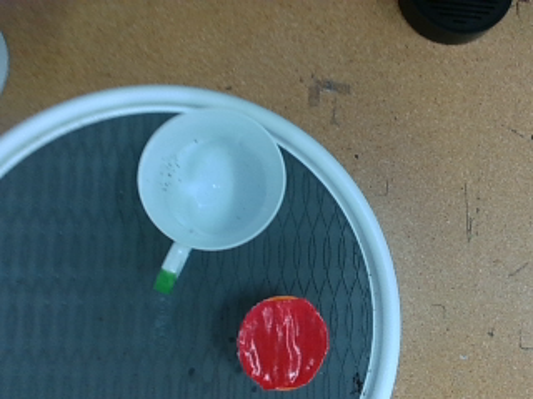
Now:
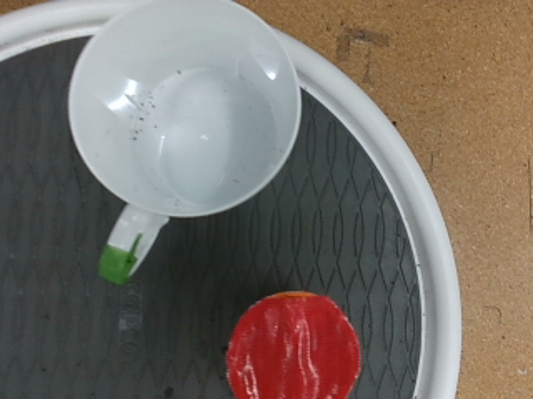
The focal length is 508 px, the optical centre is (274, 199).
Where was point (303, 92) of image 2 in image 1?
[284, 151]
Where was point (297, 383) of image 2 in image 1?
[285, 358]
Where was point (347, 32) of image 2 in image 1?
[316, 83]
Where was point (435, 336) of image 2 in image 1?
[382, 325]
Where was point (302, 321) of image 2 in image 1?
[288, 316]
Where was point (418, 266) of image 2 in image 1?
[370, 276]
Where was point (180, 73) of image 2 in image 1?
[197, 142]
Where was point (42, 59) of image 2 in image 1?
[93, 130]
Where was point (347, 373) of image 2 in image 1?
[319, 351]
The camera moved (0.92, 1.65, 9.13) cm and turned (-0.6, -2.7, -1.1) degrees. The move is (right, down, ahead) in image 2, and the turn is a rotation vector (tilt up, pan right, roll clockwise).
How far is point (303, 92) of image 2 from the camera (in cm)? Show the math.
In image 1: (284, 151)
Lens distortion: small
Without the rotation = (284, 151) rotated by (0.6, 2.7, 1.1) degrees = (309, 146)
Disparity in y = 146 − 92 = 54 px
Pixels from centre = 146 − 199 = -53 px
Depth = (focal length × move down − pixels from centre × move ahead) / disparity = (508 × 1.65 − (-53) × 9.13) / 54 = (838.2 − (-483.89)) / 54 = 1322.09 / 54 = 24.5 cm
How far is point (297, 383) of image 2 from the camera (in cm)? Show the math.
In image 1: (285, 358)
Lens distortion: small
Without the rotation = (285, 358) rotated by (0.6, 2.7, 1.1) degrees = (306, 353)
Disparity in y = 353 − 383 = -30 px
Pixels from centre = 353 − 199 = 154 px
Depth = (focal length × move down − pixels from centre × move ahead) / disparity = (508 × 1.65 − 154 × 9.13) / (-30) = (838.2 − 1406.02) / (-30) = -567.82 / (-30) = 18.9 cm
